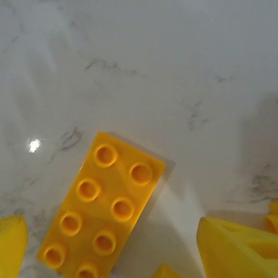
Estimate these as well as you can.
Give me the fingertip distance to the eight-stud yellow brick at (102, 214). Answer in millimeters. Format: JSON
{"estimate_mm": 7}
